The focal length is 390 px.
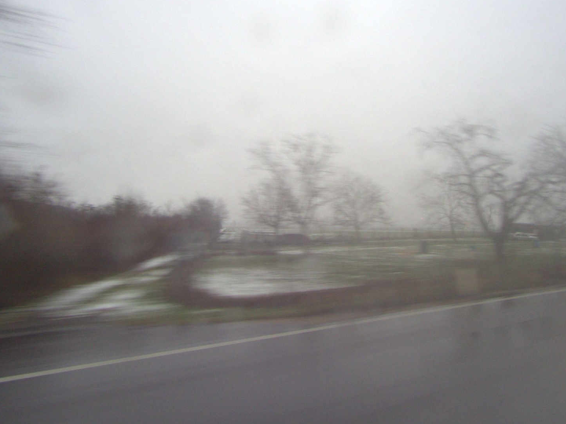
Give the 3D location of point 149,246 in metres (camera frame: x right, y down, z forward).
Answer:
(-9.58, 2.35, 27.24)

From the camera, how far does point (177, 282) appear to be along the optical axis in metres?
11.3

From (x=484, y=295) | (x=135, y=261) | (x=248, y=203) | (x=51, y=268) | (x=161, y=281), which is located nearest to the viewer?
(x=484, y=295)

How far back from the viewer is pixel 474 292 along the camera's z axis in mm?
9082

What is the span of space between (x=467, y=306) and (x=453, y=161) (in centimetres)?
2205

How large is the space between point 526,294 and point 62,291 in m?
13.2

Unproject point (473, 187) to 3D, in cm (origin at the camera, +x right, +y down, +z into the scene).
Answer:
(1287, -160, 2675)

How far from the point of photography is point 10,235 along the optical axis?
10544mm

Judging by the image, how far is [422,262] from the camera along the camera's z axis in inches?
943

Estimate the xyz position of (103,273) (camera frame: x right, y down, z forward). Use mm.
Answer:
(-8004, 2639, 16853)

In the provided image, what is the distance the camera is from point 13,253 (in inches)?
418

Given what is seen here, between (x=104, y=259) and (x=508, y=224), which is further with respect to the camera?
(x=508, y=224)

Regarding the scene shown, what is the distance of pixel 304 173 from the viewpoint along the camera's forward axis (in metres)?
28.0

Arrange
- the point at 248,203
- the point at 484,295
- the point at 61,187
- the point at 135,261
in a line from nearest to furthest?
the point at 484,295
the point at 61,187
the point at 135,261
the point at 248,203

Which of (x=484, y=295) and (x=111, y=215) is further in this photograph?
(x=111, y=215)

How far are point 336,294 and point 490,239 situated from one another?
1867cm

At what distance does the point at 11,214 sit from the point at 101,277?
5521mm

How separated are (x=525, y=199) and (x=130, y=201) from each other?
79.1 feet

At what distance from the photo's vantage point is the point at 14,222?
10.7m

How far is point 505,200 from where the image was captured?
79.9ft

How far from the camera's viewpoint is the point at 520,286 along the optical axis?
10.4 metres

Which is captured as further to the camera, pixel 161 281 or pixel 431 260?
pixel 431 260

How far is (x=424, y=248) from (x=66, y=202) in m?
30.5
